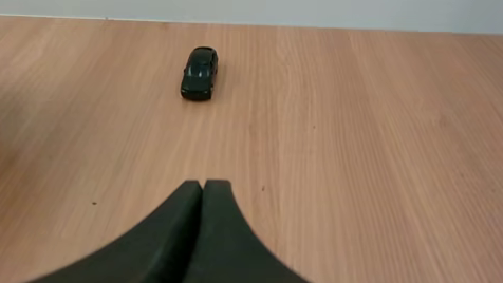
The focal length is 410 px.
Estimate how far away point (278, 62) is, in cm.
41.9
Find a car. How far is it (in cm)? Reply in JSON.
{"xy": [201, 69], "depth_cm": 37.1}
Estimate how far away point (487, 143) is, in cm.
32.8
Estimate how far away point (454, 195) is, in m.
0.28
